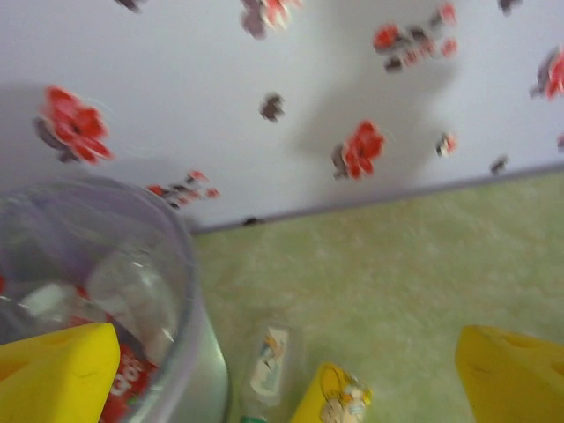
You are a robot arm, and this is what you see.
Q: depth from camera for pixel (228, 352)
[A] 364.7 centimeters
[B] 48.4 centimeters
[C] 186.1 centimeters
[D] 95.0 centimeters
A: B
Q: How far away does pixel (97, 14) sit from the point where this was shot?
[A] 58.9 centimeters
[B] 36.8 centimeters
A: B
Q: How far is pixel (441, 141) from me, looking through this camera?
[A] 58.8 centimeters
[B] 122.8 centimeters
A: A
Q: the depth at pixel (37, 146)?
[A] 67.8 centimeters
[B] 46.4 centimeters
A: B
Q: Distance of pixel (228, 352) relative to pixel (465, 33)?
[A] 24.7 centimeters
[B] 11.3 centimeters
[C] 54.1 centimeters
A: C
